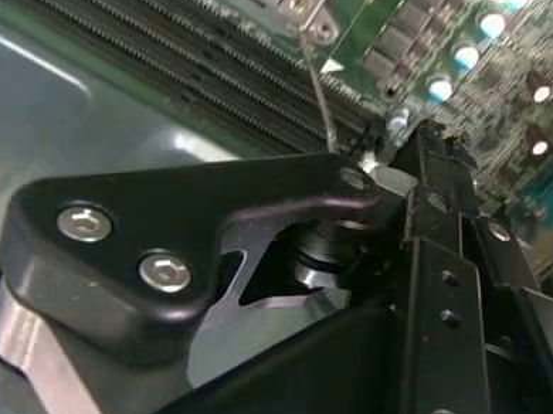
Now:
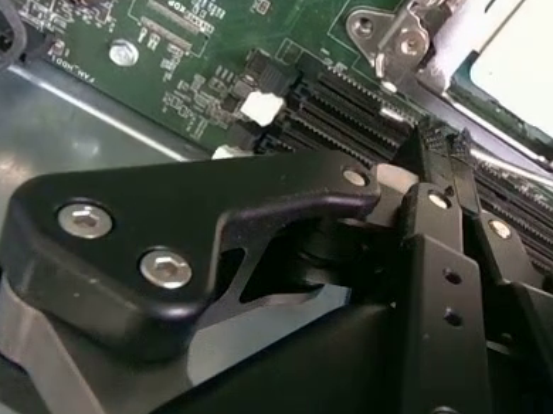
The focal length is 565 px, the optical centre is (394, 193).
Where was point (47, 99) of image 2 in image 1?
out of view
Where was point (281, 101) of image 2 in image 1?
out of view
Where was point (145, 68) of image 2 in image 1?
out of view
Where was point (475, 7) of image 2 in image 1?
out of view
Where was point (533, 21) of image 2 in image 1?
out of view
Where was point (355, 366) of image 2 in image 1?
on the gripper
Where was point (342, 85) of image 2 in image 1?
out of view
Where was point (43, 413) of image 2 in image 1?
on the gripper
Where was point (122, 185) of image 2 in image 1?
on the gripper
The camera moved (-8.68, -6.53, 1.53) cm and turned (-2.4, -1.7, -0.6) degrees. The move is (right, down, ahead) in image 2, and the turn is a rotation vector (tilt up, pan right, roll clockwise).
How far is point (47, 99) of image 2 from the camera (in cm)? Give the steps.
Same point in image 1: out of view, so can't triangulate
Depth ≈ 15.7 cm
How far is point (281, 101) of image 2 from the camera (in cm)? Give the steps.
Same point in image 1: out of view, so can't triangulate
Depth ≈ 15.0 cm
